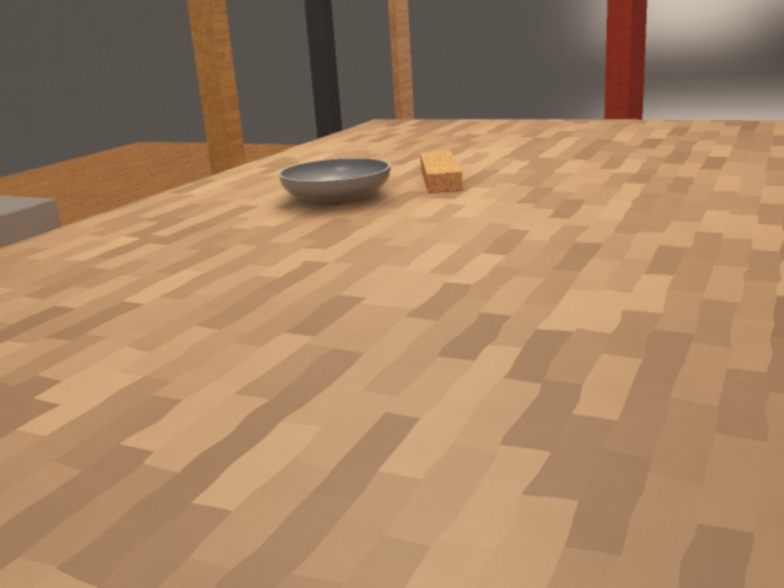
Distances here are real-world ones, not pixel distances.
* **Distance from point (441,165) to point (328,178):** 11.9 centimeters
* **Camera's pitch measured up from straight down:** 70°
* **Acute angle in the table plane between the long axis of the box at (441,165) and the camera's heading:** 0°
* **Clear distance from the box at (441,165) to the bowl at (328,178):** 3.7 centimeters
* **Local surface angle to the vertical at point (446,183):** 0°
